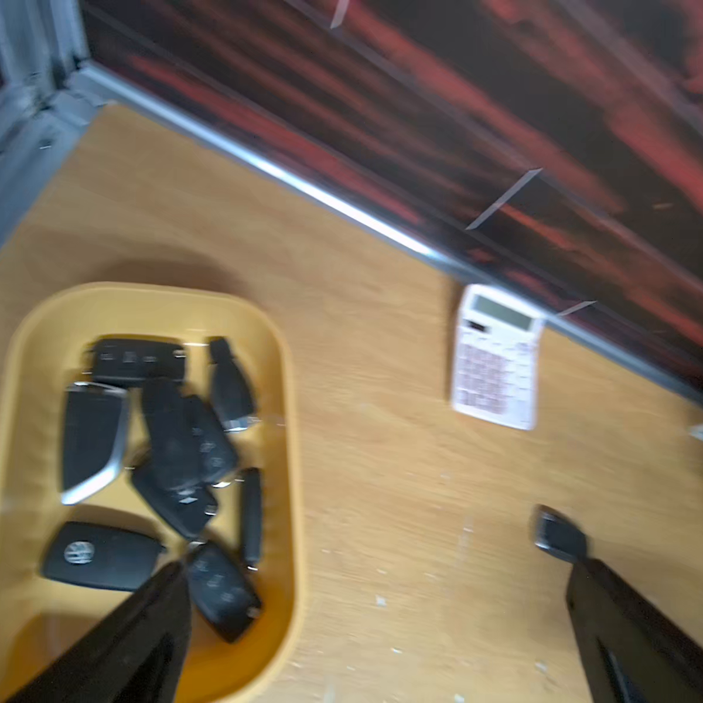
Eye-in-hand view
Keeping the camera still, which direction would the long black car key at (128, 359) have to move to be centred left-to-right in the image? Select left or right.
A. right B. left
A. right
Hey, can you tell whether the gripper is left or right of the chrome-tipped fob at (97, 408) in this picture?
A. right B. left
A. right
